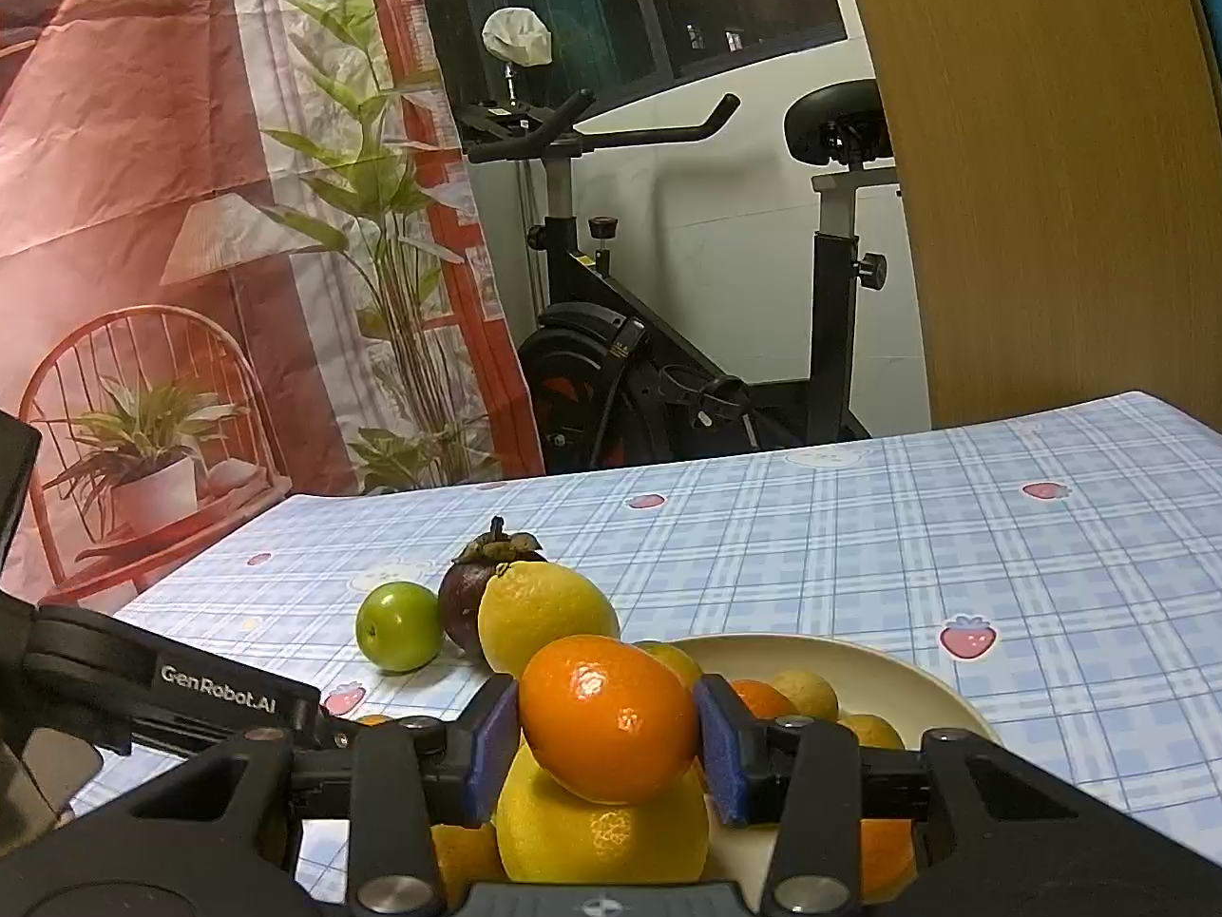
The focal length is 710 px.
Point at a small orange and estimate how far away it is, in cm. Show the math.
Position in the image: (609, 722)
Opposite edges: (553, 775), (657, 660)
Span in pixels = sqrt((657 - 553)**2 + (775 - 660)**2) = 155 px
Real span ~ 2.8 cm
Distance = focal length * real span / span in pixels = 710 * 2.8 / 155 = 12.8 cm
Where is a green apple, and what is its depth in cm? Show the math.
Position in the image: (398, 633)
Opposite edges: (392, 581), (402, 672)
Span in pixels = sqrt((402 - 392)**2 + (672 - 581)**2) = 92 px
Real span ~ 4.3 cm
Distance = focal length * real span / span in pixels = 710 * 4.3 / 92 = 33.2 cm
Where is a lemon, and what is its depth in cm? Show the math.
Position in the image: (536, 602)
Opposite edges: (479, 633), (597, 588)
Span in pixels = sqrt((597 - 479)**2 + (633 - 588)**2) = 126 px
Real span ~ 4.9 cm
Distance = focal length * real span / span in pixels = 710 * 4.9 / 126 = 27.6 cm
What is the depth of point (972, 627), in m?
0.258
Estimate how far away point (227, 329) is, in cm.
93.1
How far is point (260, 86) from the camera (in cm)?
88.5
